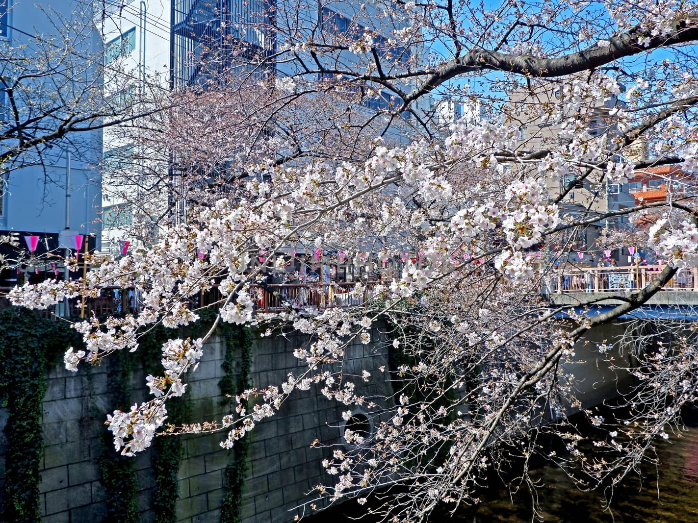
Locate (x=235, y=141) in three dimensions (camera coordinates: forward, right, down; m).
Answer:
(10.79, -2.28, -2.41)

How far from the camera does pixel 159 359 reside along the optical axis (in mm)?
8539

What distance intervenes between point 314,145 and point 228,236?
435 centimetres

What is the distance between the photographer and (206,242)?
3.72 m

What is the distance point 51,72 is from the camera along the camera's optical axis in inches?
330

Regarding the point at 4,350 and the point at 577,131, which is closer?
the point at 577,131

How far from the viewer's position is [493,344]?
17.6ft

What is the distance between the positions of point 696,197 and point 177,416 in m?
7.42

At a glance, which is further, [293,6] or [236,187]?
[236,187]

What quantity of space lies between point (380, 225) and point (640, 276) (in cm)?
1267

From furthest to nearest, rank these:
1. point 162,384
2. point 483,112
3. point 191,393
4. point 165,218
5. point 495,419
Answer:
1. point 165,218
2. point 191,393
3. point 483,112
4. point 495,419
5. point 162,384

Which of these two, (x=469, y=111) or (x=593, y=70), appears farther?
(x=469, y=111)

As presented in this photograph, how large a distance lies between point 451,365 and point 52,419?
18.0 feet

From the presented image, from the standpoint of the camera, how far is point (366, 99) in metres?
6.52

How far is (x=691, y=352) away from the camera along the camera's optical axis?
5.34 meters

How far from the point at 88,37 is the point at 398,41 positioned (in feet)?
21.6

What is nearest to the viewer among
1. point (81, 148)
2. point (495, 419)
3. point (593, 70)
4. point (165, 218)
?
point (495, 419)

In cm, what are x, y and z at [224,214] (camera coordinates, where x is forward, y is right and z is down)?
(429, -99, -37)

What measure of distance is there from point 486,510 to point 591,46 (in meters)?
9.04

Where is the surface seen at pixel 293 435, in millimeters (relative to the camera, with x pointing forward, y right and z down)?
(10125, -1052, 3263)

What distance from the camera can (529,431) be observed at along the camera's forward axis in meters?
13.0

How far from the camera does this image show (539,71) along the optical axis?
12.4 ft

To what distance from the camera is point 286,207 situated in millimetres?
3898
